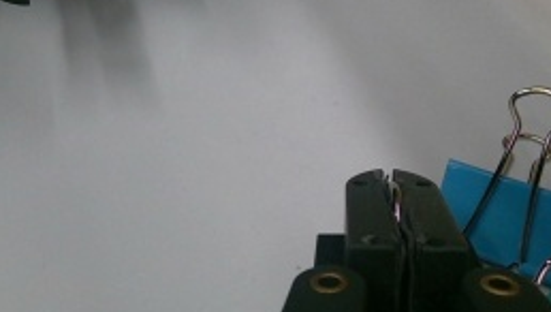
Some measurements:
> Between pixel 485,295 and pixel 16,18, how much farther out is the latter? Roughly is fine.
Pixel 16,18 is 231 millimetres farther back.
> Need depth of pixel 353,9 from the camera. Roughly is fine.
Roughly 227 millimetres from the viewpoint.
> How far does the camera sit from the blue clip at 517,216? Roughly is fine.
I'd say 129 millimetres.
> Tell me how far into the scene pixel 97,174 sits, measured from the camera. Roughly is fine.
205 millimetres.
> How far apart, point to point, are pixel 97,174 and the blue clip at 517,216? Roughly is fine.
roughly 164 millimetres
> Compute the depth of pixel 340,306 in camera coordinates. Roughly is fine.
It's 64 millimetres away.
